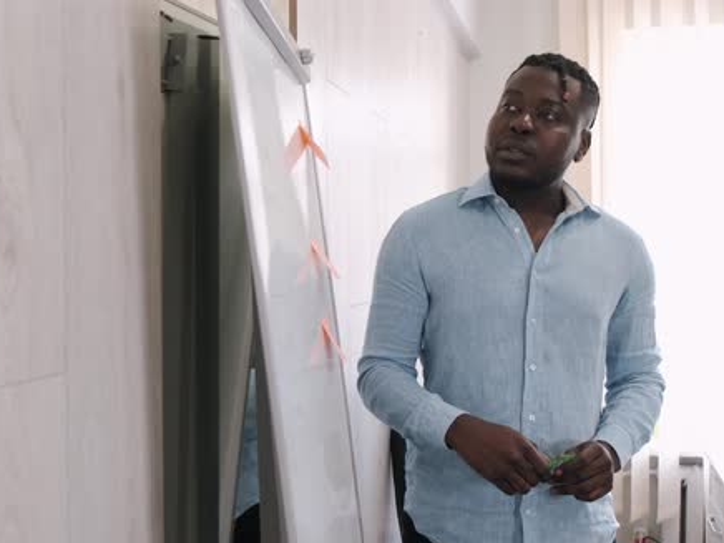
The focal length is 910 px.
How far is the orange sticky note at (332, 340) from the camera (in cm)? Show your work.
Opposite edges: (324, 318), (344, 360)
Physical size ≈ 7.1 cm
Apparent size = √((344 - 324)² + (360 - 318)²) = 47 px
Depth = focal length × physical size / apparent size = 910 × 7.1 / 47 = 137.5 cm
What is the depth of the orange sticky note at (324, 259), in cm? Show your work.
Opposite edges: (312, 240), (336, 277)
Physical size ≈ 6.8 cm
Apparent size = √((336 - 312)² + (277 - 240)²) = 44 px
Depth = focal length × physical size / apparent size = 910 × 6.8 / 44 = 140.6 cm
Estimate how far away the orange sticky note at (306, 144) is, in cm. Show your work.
Opposite edges: (298, 124), (329, 167)
Physical size ≈ 7.6 cm
Apparent size = √((329 - 298)² + (167 - 124)²) = 53 px
Depth = focal length × physical size / apparent size = 910 × 7.6 / 53 = 130.5 cm
